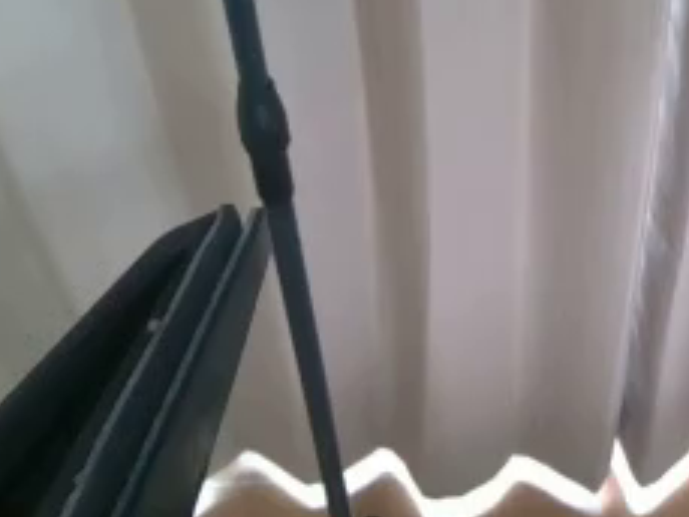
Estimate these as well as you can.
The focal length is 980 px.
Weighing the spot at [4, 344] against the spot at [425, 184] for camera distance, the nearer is the spot at [425, 184].
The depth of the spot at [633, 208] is 104.6 cm.
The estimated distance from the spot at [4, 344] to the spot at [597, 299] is 73.6 cm.
